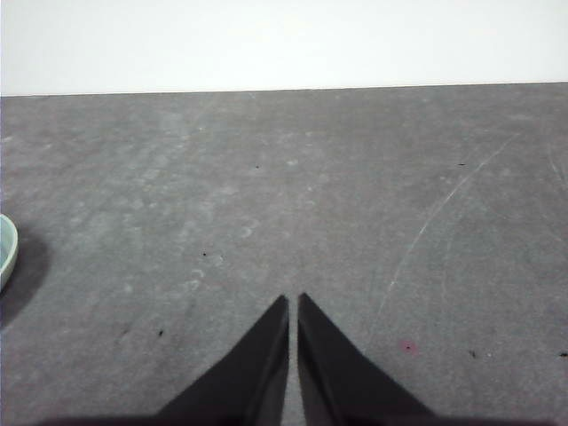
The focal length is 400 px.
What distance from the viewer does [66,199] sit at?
1.377ft

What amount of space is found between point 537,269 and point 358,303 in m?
0.14

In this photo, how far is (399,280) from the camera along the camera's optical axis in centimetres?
29.6

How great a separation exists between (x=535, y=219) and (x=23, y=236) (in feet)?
1.50

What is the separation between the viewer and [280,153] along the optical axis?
1.608 feet

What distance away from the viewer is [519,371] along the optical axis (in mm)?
231

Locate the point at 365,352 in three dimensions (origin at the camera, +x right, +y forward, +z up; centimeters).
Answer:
(4.5, 24.6, -8.6)

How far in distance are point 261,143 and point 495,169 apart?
27.6cm

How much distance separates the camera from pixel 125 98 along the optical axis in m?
0.70

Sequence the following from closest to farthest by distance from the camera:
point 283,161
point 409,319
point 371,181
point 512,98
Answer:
point 409,319 → point 371,181 → point 283,161 → point 512,98

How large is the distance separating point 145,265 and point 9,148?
0.36m

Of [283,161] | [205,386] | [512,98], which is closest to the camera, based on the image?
[205,386]

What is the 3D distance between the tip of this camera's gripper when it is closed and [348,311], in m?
0.16

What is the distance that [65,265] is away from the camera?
0.33 meters

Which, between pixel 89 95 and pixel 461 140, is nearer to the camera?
pixel 461 140

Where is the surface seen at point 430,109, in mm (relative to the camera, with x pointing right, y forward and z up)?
(205, 589, 150)

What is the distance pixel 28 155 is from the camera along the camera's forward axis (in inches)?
20.33

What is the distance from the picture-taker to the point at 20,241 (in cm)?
35.9

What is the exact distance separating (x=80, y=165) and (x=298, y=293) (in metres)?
0.34

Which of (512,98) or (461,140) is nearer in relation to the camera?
(461,140)

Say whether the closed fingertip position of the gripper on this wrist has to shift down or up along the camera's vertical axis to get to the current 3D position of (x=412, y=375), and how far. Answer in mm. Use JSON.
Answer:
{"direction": "down", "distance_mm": 65}

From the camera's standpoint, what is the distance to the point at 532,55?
644 mm

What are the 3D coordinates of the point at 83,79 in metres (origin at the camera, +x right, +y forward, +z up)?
(-0.368, 0.715, 0.236)

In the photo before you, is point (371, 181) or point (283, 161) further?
point (283, 161)

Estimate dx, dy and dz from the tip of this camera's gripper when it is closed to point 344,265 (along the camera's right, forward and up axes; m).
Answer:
(0.041, 0.190, -0.013)

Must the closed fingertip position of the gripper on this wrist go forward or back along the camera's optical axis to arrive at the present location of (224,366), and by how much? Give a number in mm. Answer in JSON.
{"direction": "back", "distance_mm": 41}

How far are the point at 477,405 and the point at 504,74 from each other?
2.006 feet
